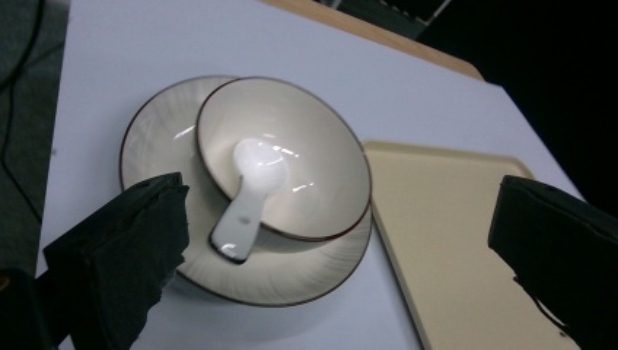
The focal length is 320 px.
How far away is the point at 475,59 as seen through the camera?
1.331 meters

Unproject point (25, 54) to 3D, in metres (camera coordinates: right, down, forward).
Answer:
(-0.823, -0.350, 0.912)

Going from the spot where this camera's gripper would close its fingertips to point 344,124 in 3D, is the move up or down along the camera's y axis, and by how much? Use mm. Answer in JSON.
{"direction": "up", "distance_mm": 44}

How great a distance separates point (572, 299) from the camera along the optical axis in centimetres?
6.8

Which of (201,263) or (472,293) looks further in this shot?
(472,293)

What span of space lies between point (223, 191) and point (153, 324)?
0.085 metres

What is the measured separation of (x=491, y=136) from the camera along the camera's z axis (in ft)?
1.802

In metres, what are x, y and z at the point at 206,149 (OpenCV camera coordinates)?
(-0.059, -0.015, 0.182)

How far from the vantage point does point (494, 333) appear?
0.292 metres

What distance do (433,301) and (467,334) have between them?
4.1 centimetres

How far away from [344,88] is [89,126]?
273 millimetres

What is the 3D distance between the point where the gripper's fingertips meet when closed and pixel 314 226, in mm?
104

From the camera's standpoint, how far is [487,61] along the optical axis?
1287mm

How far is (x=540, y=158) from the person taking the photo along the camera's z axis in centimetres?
61.3

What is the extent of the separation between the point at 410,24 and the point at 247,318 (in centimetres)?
284.4

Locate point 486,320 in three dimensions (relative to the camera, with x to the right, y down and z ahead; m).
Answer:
(0.166, 0.136, 0.295)

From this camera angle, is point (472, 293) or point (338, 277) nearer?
point (338, 277)

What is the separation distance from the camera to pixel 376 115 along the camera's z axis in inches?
15.46

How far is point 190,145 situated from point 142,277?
0.570 ft

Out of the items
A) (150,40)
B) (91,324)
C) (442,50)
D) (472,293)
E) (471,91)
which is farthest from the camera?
(442,50)

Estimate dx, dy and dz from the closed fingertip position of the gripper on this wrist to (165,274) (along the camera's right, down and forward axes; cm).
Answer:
(-4.5, 1.7, -3.6)

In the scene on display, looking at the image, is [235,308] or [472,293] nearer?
[235,308]

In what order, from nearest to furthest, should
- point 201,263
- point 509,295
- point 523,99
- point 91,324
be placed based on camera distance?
point 91,324 → point 201,263 → point 509,295 → point 523,99

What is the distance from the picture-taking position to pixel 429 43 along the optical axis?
5.124 ft

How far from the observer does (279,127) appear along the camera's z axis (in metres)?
0.227

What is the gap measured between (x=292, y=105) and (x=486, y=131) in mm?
456

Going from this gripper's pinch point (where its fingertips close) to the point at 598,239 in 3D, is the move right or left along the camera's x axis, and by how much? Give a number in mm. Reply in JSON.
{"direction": "right", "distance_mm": 47}
